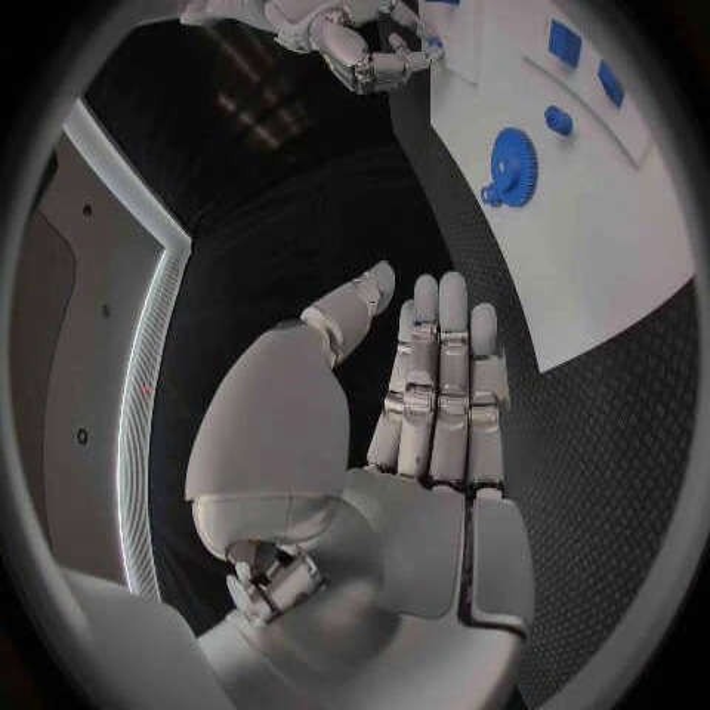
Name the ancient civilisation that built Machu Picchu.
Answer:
The Inca
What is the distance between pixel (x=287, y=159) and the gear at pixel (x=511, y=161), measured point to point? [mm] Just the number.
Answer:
1431
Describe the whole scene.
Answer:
A grey-white robotic hand reaches up from the bottom of a round, fisheye view, with another robotic hand partly visible at the top. Blue parts, including a toothed wheel, sit on a white surface at the upper right. The middle background is black, and a glowing light strip runs along a grey panel on the left.
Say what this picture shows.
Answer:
A fisheye view shows a pale robotic hand near a white surface with several blue parts on it, and part of another robotic hand at the top.
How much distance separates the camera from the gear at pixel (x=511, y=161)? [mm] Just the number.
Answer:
113
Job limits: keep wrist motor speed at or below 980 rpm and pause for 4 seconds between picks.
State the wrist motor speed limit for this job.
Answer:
980 rpm
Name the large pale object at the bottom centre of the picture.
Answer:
It is a robotic hand with its fingers extended.
